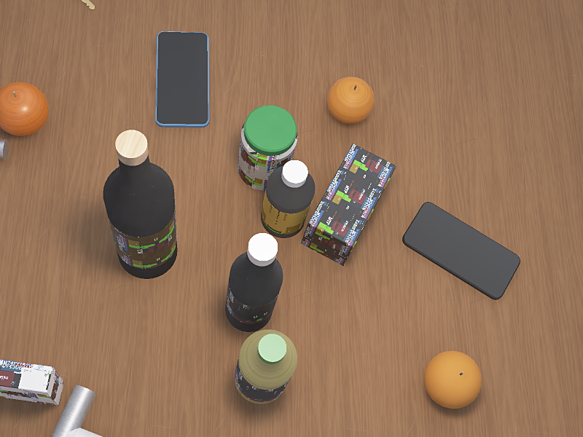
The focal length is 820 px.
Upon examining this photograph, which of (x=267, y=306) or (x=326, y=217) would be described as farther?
(x=326, y=217)

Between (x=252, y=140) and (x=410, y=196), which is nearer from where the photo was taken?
(x=252, y=140)

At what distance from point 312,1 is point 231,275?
517 millimetres

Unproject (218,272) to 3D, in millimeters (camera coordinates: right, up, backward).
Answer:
(-94, -69, -1055)

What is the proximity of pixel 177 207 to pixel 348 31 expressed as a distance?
0.38 m

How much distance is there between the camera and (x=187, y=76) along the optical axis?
1149 mm

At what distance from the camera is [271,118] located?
1014 mm

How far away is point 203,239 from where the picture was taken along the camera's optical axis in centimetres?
106.9

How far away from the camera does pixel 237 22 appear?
1202 mm

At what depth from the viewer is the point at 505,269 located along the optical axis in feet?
3.58

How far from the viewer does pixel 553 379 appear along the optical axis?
1050 millimetres

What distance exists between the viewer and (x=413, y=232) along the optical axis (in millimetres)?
1097

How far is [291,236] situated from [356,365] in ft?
0.62

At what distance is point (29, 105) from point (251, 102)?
0.984 ft

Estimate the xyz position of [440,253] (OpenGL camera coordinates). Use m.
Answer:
(0.199, -0.046, -1.090)

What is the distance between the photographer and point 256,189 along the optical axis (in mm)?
1096
